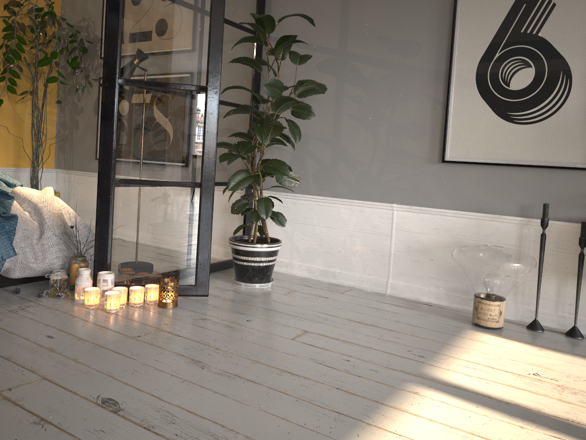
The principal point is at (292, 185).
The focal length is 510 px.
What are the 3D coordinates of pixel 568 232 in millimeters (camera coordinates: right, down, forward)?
(1520, 262, 2793)

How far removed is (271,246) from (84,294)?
3.78 ft

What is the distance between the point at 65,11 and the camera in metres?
5.32

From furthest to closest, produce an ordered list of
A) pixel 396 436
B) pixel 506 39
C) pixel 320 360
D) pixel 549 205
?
pixel 506 39, pixel 549 205, pixel 320 360, pixel 396 436

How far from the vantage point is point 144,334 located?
2.32 m

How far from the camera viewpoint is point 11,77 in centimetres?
495

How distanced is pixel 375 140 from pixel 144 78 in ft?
5.04

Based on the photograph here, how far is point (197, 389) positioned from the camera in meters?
1.80

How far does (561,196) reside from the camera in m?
2.82

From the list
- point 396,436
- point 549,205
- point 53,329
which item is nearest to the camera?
point 396,436

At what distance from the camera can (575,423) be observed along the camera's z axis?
68.1 inches

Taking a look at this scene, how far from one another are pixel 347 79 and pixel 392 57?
35 centimetres

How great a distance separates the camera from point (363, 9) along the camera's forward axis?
3.46 meters

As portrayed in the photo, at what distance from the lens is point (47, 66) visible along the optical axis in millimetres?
5256

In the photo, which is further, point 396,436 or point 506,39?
point 506,39

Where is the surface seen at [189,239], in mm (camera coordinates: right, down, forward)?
(-599, 315, 2935)

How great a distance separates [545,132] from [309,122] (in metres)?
1.56

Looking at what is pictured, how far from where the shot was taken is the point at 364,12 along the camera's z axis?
346cm

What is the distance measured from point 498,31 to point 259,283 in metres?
2.12

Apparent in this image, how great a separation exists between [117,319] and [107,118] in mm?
1081

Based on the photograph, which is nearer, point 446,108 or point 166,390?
point 166,390

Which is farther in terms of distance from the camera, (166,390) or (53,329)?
(53,329)

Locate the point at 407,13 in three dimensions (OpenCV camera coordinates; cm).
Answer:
(75, -112, 329)
